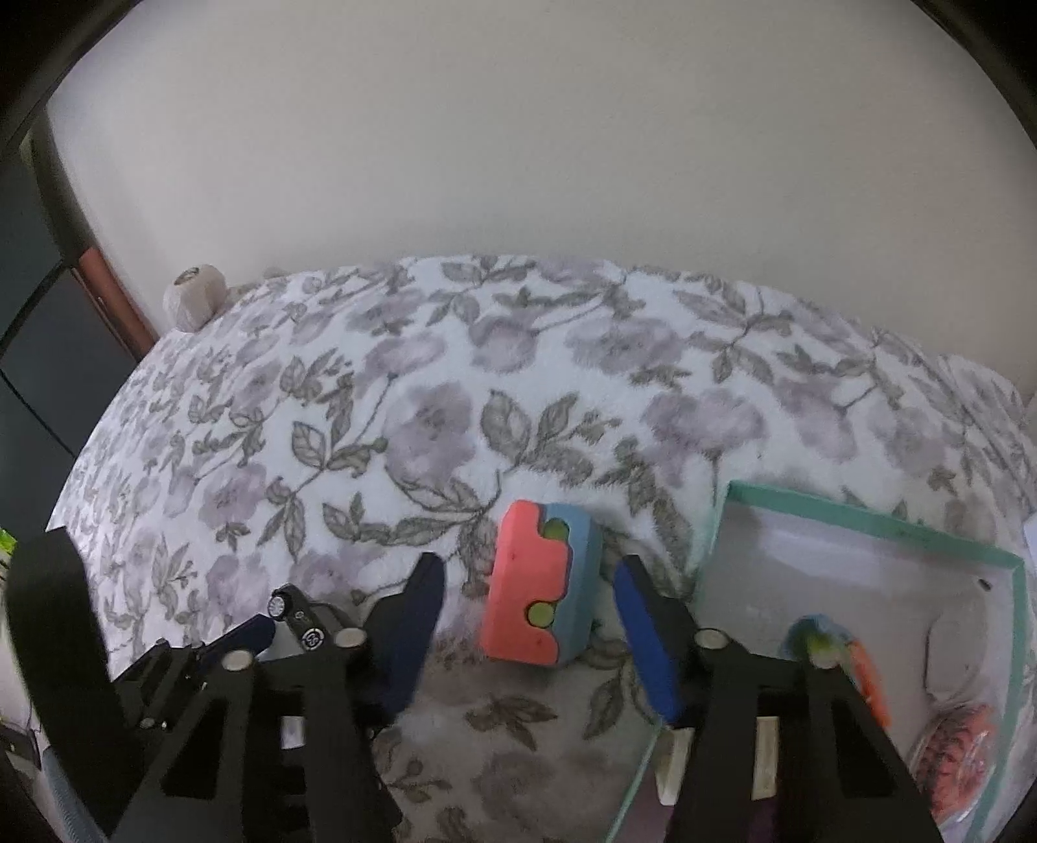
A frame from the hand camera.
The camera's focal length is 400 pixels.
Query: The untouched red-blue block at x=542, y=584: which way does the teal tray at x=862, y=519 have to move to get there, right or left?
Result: left
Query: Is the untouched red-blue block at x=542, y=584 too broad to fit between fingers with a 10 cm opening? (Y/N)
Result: N
